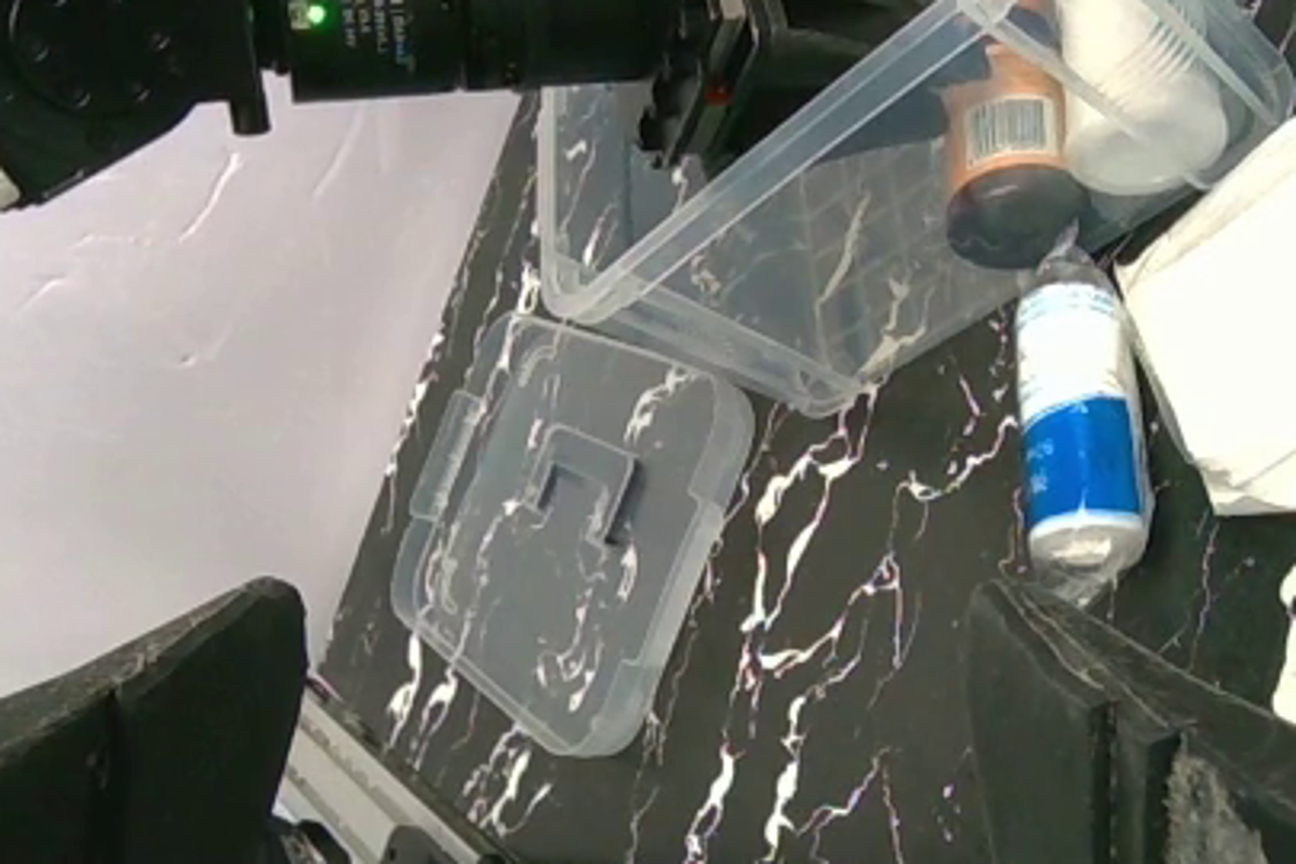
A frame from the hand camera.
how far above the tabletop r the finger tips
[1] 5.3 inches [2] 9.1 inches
2

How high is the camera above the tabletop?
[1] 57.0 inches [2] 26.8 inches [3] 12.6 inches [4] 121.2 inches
3

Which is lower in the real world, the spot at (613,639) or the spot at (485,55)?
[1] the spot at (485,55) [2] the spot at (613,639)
2

